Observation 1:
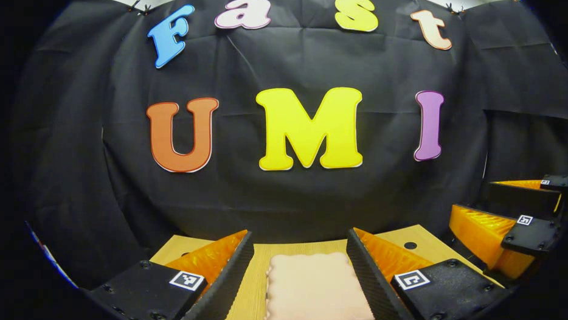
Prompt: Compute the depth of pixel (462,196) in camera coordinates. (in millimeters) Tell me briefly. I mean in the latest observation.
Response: Approximately 612 mm.

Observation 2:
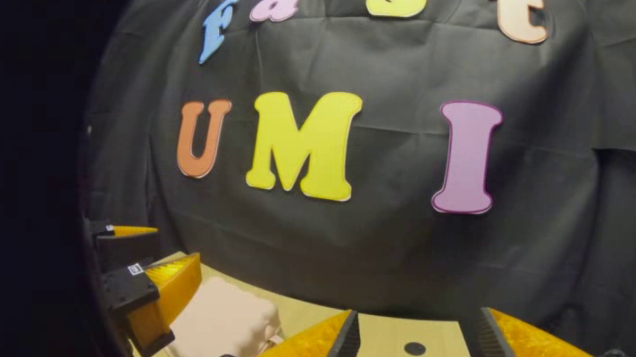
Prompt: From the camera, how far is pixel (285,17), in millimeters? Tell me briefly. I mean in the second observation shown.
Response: 859 mm, roughly.

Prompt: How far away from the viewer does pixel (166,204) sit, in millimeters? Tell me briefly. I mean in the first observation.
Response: The depth is 650 mm.

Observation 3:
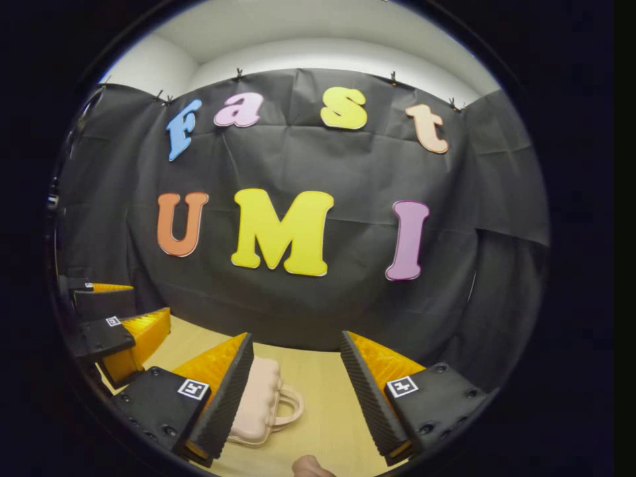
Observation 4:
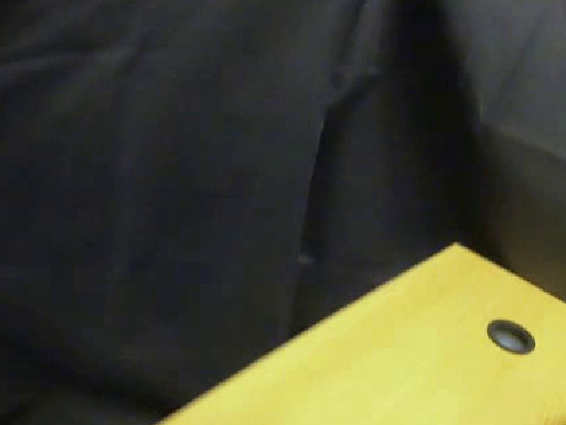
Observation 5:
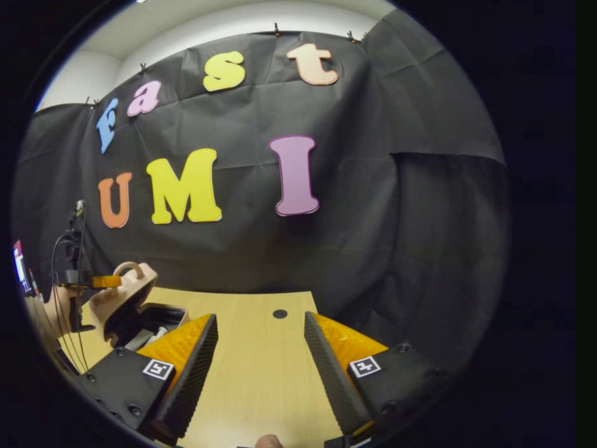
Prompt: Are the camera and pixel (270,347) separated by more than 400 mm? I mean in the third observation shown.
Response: yep

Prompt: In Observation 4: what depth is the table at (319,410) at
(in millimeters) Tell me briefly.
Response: That's 236 mm.

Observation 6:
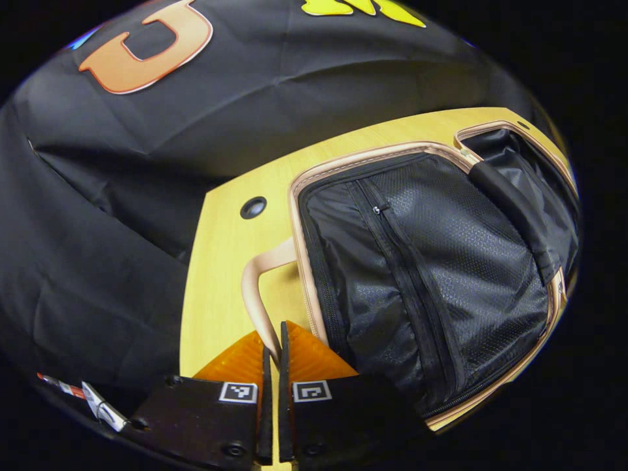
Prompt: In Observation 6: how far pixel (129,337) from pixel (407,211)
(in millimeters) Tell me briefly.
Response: Close to 605 mm.

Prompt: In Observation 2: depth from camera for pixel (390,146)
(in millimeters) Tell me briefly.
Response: 748 mm.

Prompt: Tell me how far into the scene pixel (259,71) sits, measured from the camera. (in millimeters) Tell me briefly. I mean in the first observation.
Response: I'd estimate 572 mm.

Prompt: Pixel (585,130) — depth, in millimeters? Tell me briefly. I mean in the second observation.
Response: Around 581 mm.

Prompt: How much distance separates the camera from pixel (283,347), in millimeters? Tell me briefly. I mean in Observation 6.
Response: I'd say 101 mm.

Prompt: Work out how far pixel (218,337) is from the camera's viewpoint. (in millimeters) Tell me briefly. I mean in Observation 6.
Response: 190 mm or so.

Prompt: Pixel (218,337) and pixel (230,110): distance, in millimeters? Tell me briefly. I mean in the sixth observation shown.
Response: Around 416 mm.

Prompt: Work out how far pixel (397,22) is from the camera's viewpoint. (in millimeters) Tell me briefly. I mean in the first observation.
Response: About 509 mm.

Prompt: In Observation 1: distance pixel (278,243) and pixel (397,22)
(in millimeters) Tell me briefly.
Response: I get 1155 mm.

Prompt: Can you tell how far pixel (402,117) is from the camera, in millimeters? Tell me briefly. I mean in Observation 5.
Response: Around 709 mm.

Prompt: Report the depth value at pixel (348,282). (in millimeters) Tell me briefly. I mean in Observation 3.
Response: Estimated at 753 mm.

